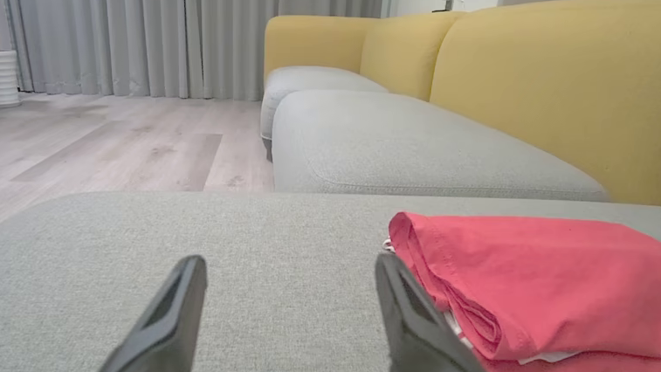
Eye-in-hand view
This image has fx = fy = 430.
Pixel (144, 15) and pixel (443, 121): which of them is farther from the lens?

Pixel (144, 15) lies farther out.

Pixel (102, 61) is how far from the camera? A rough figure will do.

Its depth is about 355 cm.

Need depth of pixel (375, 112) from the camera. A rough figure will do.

Approximately 116 cm.

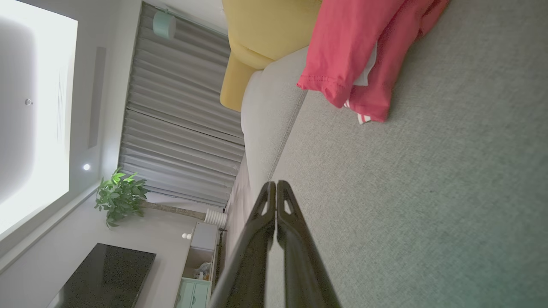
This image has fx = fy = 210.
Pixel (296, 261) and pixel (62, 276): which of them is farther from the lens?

Pixel (62, 276) lies farther out.

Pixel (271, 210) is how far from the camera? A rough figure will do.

Its depth is about 8 cm.

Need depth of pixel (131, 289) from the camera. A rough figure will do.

Approximately 224 cm.

